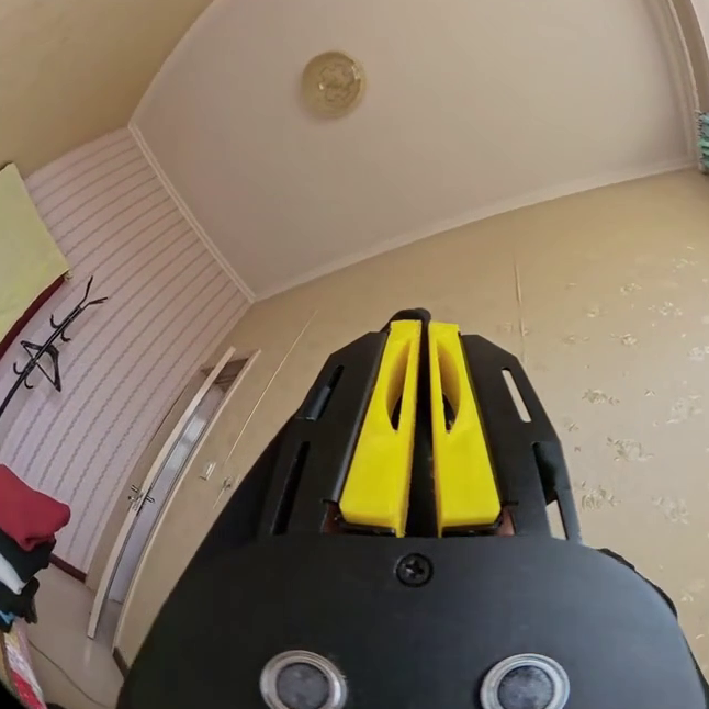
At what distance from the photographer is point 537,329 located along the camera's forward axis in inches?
42.32

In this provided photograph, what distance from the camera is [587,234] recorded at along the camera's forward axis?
1268 mm

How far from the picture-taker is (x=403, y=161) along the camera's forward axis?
1.932m

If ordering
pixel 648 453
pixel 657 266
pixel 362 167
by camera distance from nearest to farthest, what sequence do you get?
1. pixel 648 453
2. pixel 657 266
3. pixel 362 167

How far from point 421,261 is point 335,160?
104.0cm

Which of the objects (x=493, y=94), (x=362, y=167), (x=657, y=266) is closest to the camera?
(x=657, y=266)

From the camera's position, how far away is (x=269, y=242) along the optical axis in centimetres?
277.7

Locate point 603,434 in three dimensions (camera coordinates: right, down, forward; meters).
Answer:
(0.685, 0.247, 0.674)

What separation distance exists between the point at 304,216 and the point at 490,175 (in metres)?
1.530

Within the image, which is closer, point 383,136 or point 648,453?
point 648,453

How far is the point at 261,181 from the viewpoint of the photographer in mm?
2381

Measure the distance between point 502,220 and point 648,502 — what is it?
6.383ft

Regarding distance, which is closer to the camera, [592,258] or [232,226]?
[592,258]

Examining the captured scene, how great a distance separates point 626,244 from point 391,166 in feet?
5.415

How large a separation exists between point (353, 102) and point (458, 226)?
1208 mm

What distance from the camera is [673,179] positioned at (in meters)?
1.100

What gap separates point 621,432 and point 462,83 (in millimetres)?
2131

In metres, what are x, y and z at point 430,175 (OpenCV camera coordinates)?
(0.496, -1.281, 1.936)

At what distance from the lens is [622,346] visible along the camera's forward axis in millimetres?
791

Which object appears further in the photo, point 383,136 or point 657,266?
point 383,136

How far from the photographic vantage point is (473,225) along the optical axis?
6.602 feet

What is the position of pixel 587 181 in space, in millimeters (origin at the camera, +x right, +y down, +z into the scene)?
(1577, -1218, 1526)

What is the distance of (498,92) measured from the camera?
4.531ft
